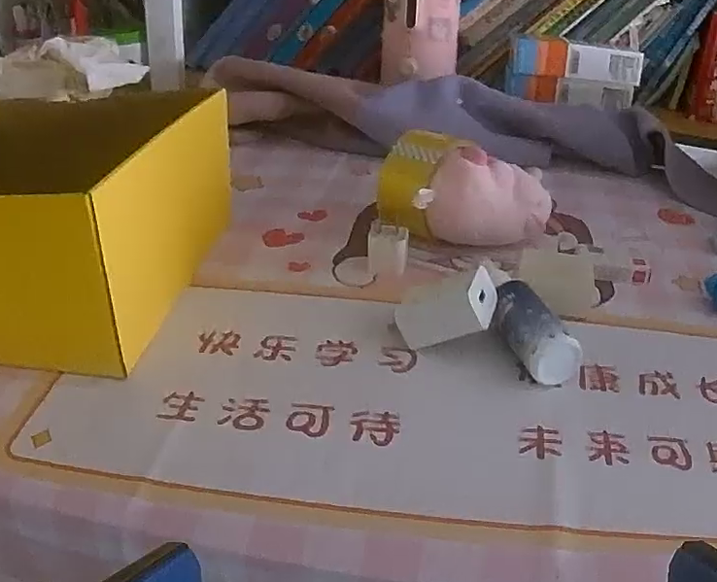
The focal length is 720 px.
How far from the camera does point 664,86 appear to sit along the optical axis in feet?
2.613

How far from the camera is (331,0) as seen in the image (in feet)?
2.749

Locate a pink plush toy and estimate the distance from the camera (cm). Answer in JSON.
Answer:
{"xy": [491, 206], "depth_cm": 52.3}

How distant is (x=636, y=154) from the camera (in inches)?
27.90

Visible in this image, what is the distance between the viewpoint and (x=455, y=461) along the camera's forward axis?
359mm

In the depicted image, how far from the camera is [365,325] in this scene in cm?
46.8

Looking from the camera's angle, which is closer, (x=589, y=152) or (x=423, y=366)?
(x=423, y=366)

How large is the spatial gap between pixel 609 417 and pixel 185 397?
0.241 meters

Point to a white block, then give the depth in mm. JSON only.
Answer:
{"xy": [447, 313], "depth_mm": 421}

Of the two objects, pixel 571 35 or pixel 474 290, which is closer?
pixel 474 290

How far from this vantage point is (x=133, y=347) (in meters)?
0.428

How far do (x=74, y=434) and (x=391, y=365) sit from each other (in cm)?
18.8

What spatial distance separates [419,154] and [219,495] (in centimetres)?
30.2

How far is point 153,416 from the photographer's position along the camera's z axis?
0.390 m

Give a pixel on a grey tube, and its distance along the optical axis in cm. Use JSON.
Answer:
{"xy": [534, 337], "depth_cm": 40.8}

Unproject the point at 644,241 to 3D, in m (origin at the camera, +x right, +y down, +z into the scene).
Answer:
(0.241, -0.046, 0.586)

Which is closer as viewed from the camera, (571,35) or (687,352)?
(687,352)

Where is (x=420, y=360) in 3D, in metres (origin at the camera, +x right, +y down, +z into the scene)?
(0.037, 0.042, 0.433)

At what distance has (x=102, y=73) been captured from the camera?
681 mm

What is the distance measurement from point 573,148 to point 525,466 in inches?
17.93

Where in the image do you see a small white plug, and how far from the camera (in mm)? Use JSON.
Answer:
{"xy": [389, 245], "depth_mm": 516}
